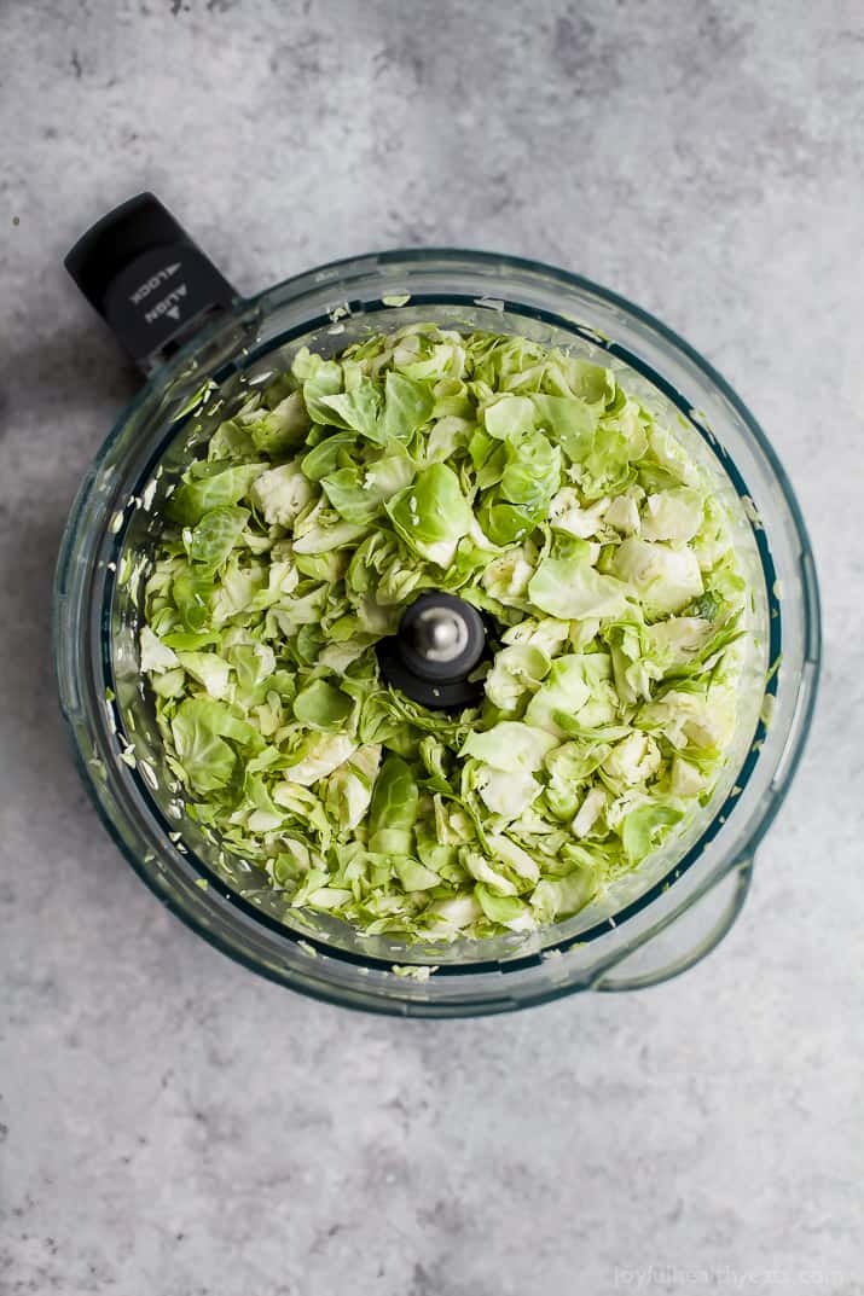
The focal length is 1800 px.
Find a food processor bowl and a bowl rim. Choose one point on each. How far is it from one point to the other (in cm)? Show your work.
Food processor bowl: at (236, 887), depth ≈ 51.9 cm
Bowl rim: at (639, 366), depth ≈ 51.4 cm
Difference in the image plane ≈ 18.9 cm
Depth difference = 51.9 − 51.4 = 0.5 cm
Total distance = √(difference in the image plane² + depth difference²) = √(18.9² + 0.5²) = 18.9 cm
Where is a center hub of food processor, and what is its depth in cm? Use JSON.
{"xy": [436, 652], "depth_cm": 45.8}
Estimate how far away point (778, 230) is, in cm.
56.3
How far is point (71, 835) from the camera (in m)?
0.564
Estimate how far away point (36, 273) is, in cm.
55.8
